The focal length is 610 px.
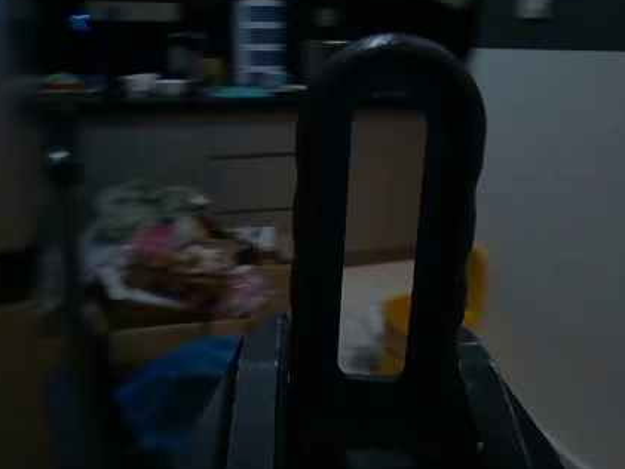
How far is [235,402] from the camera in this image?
7.7 centimetres

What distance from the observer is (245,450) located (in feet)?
0.231

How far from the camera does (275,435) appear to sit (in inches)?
2.86

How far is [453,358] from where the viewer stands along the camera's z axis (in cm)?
8.1

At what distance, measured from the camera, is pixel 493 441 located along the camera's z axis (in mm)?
74

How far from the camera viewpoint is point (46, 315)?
516 millimetres

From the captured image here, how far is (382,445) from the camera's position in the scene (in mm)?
82

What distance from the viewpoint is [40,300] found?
0.510 metres
